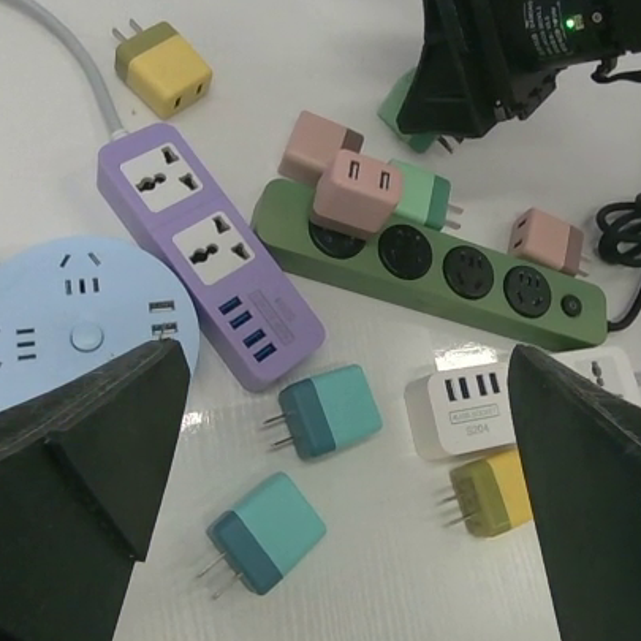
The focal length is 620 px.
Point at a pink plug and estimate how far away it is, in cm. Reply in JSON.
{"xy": [360, 190], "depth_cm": 33.0}
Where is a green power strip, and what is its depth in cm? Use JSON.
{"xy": [418, 269], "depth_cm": 38.3}
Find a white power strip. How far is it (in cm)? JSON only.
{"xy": [458, 409], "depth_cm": 36.0}
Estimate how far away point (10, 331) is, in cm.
29.0
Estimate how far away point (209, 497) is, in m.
0.323
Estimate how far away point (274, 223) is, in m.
0.360
